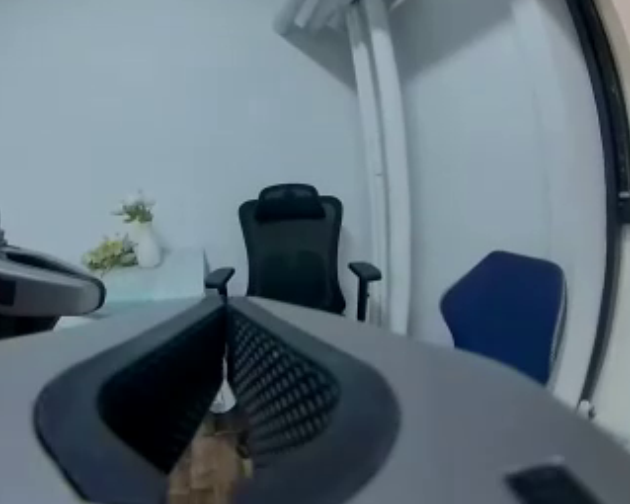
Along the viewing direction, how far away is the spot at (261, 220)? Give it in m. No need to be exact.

1.52 m

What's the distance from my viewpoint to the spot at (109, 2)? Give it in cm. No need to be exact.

104 cm

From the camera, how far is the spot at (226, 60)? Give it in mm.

1388 mm

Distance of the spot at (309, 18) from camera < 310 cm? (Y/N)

Y

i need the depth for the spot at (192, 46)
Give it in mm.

1299 mm

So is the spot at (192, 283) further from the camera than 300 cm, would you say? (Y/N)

N

